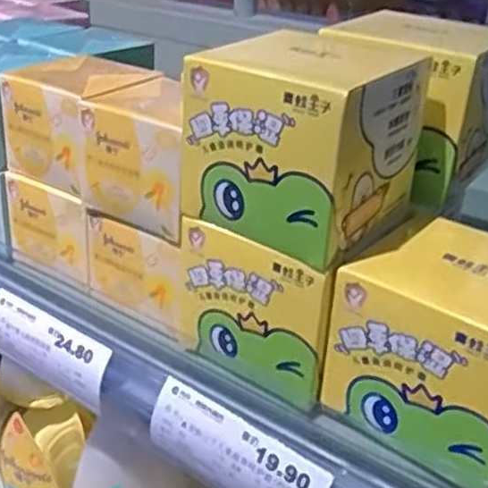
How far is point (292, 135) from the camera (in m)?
0.263
